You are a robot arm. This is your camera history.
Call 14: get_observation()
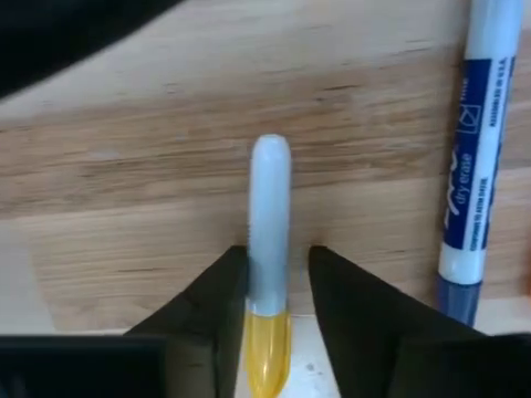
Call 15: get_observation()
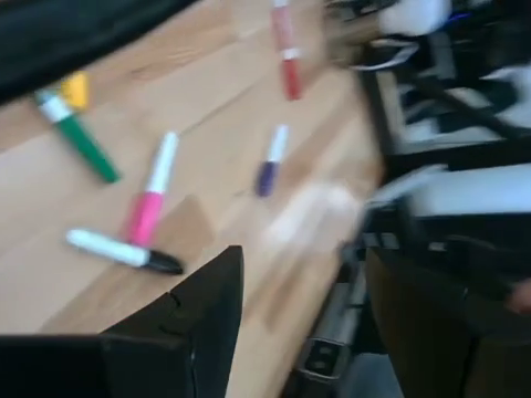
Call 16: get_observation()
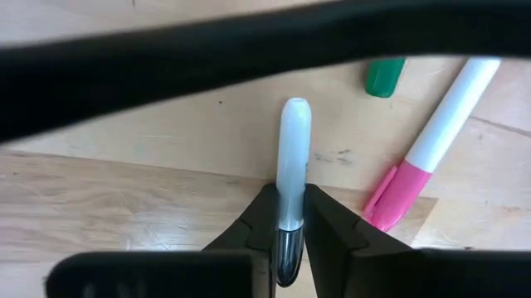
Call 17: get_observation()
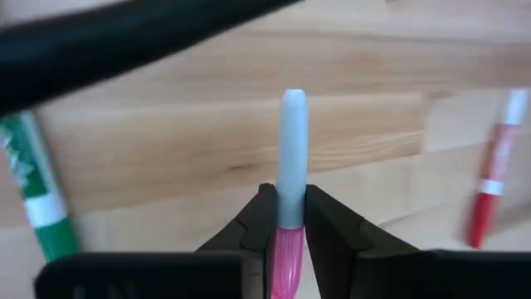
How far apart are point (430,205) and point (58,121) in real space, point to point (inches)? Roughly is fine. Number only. 9
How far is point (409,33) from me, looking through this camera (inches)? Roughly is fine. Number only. 7
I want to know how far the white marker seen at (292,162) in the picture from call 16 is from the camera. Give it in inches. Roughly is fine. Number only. 4
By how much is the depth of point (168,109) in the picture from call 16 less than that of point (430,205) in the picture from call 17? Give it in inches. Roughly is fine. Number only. 5
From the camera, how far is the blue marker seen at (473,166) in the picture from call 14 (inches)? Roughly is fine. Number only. 3
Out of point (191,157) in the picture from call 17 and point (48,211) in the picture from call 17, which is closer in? point (48,211) in the picture from call 17
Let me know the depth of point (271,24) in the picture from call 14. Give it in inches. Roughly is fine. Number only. 3
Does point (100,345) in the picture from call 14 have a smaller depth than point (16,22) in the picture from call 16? yep
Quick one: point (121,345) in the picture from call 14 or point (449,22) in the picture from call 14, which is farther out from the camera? point (449,22) in the picture from call 14
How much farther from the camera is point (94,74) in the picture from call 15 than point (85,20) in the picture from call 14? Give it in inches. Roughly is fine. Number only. 6
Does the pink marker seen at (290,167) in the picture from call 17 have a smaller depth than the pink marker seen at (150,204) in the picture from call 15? yep
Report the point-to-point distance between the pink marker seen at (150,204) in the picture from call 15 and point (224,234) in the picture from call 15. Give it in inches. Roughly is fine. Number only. 4
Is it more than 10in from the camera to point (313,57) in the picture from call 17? nope
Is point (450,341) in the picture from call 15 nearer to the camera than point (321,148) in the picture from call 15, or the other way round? point (450,341) in the picture from call 15
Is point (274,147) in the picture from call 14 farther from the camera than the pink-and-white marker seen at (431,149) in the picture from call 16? nope
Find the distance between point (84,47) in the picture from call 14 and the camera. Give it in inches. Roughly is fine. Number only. 3
